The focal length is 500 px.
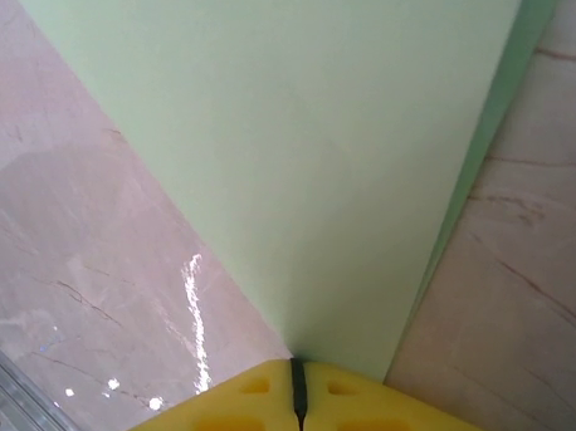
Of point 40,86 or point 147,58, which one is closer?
point 147,58

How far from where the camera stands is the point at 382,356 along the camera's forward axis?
0.078m

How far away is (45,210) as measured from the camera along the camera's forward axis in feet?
0.452

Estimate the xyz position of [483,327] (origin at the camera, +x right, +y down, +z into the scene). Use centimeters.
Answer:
(2.6, 1.5, 6.5)

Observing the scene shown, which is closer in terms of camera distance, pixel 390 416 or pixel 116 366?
pixel 390 416

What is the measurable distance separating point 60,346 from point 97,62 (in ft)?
0.421

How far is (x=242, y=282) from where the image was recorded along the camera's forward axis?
0.306ft

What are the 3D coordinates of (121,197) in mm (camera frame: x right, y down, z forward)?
(-36, -4, 109)

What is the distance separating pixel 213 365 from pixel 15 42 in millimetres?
85

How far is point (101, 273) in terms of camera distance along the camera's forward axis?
0.133 meters

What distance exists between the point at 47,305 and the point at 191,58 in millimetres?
132

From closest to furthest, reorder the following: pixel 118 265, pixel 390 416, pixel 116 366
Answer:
1. pixel 390 416
2. pixel 118 265
3. pixel 116 366

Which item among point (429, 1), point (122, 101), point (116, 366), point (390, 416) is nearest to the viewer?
point (429, 1)

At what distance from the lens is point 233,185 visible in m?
0.083

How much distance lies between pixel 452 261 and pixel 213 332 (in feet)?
0.206

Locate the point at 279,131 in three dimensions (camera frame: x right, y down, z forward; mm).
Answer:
(-1, -12, 71)

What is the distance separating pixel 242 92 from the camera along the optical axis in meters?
0.072

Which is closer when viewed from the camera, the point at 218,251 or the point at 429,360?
the point at 429,360

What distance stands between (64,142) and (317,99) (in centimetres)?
7.4

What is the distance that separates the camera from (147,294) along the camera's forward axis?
121 mm

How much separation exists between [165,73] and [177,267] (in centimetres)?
4.3

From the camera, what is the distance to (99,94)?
0.096m

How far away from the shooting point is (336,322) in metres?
0.081
